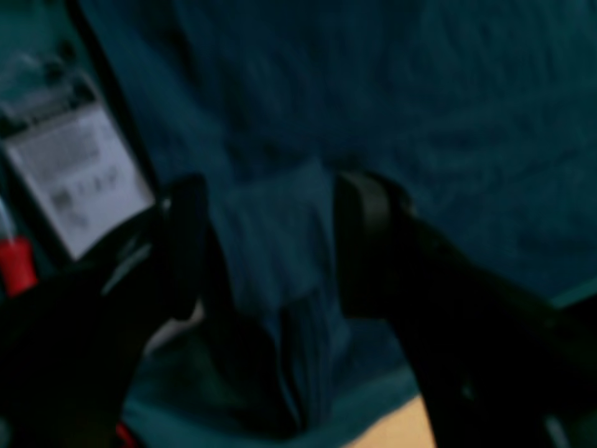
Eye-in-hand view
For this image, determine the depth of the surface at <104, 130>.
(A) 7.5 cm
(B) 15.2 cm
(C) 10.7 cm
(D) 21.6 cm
B

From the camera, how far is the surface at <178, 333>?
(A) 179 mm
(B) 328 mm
A

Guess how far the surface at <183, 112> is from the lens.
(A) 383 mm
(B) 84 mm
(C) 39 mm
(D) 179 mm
D

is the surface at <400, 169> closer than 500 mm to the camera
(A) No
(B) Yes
B

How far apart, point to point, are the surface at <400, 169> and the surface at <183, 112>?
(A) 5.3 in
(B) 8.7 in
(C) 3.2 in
A

